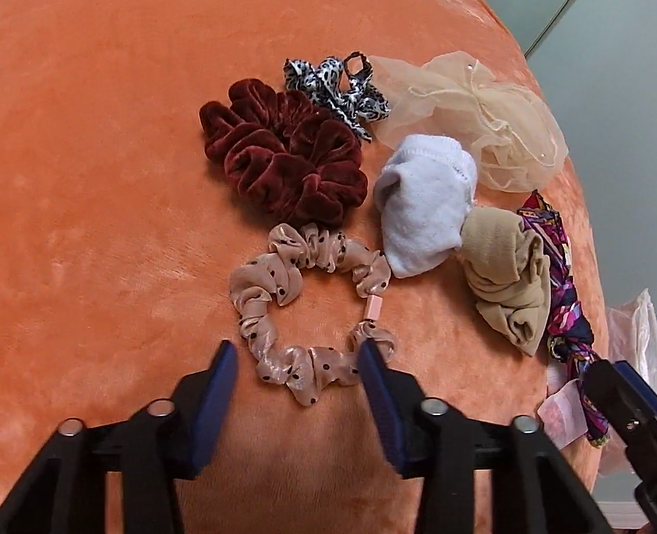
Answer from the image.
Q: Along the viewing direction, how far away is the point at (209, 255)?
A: 5.1 in
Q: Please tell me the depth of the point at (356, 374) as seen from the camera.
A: 5.1 in
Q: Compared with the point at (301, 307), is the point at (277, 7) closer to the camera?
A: no
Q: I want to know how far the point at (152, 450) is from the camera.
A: 2.2 in
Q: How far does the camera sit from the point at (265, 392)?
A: 4.7 in
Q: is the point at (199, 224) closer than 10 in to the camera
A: yes
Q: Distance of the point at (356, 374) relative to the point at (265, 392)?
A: 1.5 in
